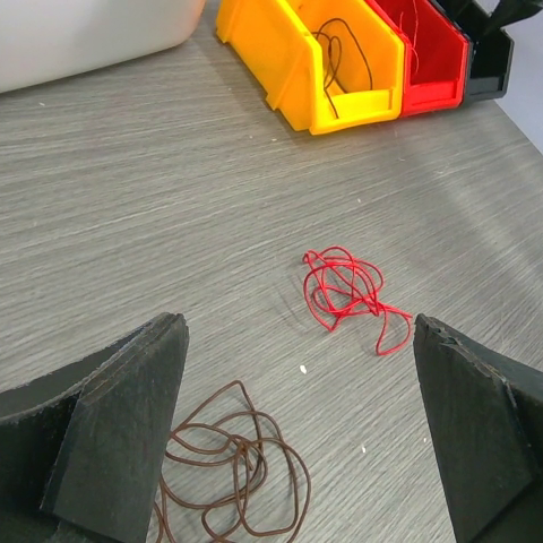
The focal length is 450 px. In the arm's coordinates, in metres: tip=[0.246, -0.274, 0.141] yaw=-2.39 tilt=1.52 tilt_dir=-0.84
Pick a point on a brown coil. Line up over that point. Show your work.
Brown coil: pixel (247, 455)
Where the gripper would land: (210, 429)
Error right in the image: about 0.020 m
Error up in the image: about -0.012 m
Image right, in the arm's axes = (cos(yaw), sin(yaw)) = (cos(-2.39), sin(-2.39)) = (-0.731, -0.683)
Image up, in the arm's axes = (-sin(yaw), cos(yaw)) = (0.683, -0.731)
Move = error right * image right + error up * image up = 0.020 * (-0.731, -0.683) + (-0.012) * (0.683, -0.731) = (-0.023, -0.005) m
New position = tip + move = (0.246, -0.274) + (-0.023, -0.005) = (0.223, -0.279) m
Distance to move = sqrt((-0.023)^2 + (-0.005)^2) = 0.024 m
Already lined up (within 0.02 m)? 0.024 >= 0.02, so no
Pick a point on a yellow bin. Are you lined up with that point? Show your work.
Yellow bin: pixel (347, 72)
Where the gripper would land: (210, 429)
Error right in the image: about 0.086 m
Error up in the image: about 0.354 m
Image right, in the arm's axes = (cos(yaw), sin(yaw)) = (cos(-2.39), sin(-2.39)) = (-0.731, -0.683)
Image up, in the arm's axes = (-sin(yaw), cos(yaw)) = (0.683, -0.731)
Move = error right * image right + error up * image up = 0.086 * (-0.731, -0.683) + 0.354 * (0.683, -0.731) = (0.179, -0.318) m
New position = tip + move = (0.246, -0.274) + (0.179, -0.318) = (0.425, -0.592) m
Distance to move = sqrt(0.179^2 + (-0.318)^2) = 0.365 m
Lined up (within 0.02 m)? 0.365 >= 0.02, so no
